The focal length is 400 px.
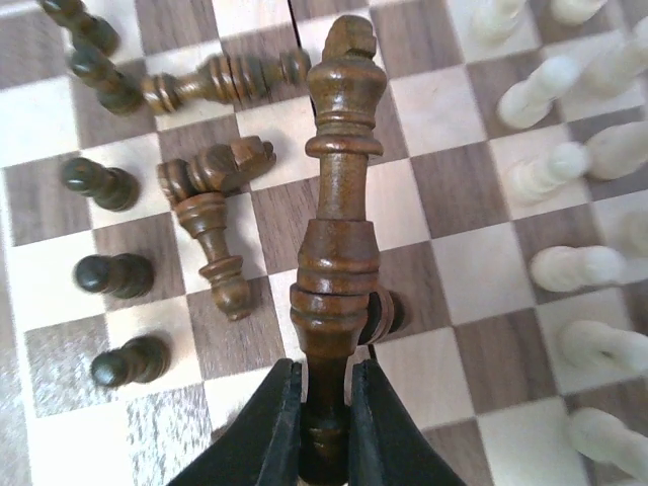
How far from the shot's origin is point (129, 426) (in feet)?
0.44

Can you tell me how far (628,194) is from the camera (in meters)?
0.14

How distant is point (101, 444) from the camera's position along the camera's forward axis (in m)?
0.13

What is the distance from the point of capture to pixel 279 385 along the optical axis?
7.3 cm

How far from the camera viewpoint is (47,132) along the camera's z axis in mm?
148

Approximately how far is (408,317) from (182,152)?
0.10 metres

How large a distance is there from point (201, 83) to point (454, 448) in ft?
0.49

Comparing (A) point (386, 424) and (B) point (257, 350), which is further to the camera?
(B) point (257, 350)

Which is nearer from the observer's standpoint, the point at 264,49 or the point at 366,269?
the point at 366,269

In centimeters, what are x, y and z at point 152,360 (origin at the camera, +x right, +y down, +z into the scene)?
(-5.5, 3.9, 12.8)

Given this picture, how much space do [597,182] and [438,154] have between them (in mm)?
58

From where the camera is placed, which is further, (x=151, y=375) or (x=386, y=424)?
(x=151, y=375)

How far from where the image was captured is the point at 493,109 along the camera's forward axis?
0.476ft

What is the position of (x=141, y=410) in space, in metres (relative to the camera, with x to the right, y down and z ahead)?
(-0.062, 0.058, 0.135)

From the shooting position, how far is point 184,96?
0.14 metres

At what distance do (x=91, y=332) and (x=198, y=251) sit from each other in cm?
4.7

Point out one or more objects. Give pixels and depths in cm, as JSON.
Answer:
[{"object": "board", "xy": [451, 187], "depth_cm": 14.1}]

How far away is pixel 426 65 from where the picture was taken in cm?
14.8
